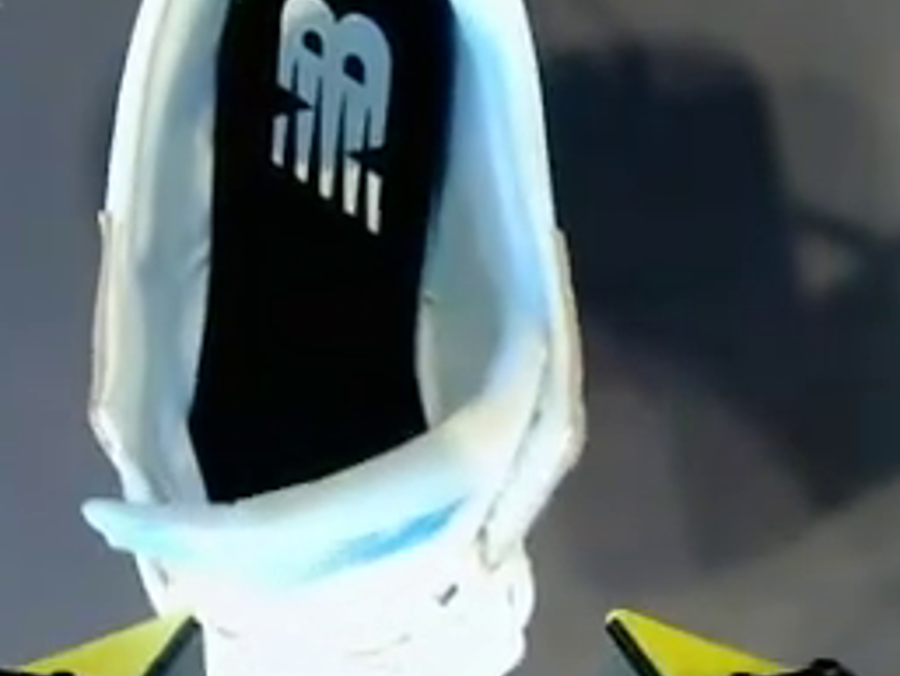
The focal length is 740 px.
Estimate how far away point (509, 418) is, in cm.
12.5
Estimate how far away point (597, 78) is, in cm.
21.7
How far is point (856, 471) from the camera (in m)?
0.24
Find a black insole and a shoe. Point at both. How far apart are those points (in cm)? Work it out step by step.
Black insole: at (330, 127), depth: about 18.0 cm
Shoe: at (337, 383), depth: about 19.5 cm
Gap across the image: about 6.5 cm
Depth gap = 19.5 - 18.0 = 1.5 cm
Distance = sqrt(gap across the image^2 + depth gap^2) = sqrt(6.5^2 + 1.5^2) = 6.7 cm
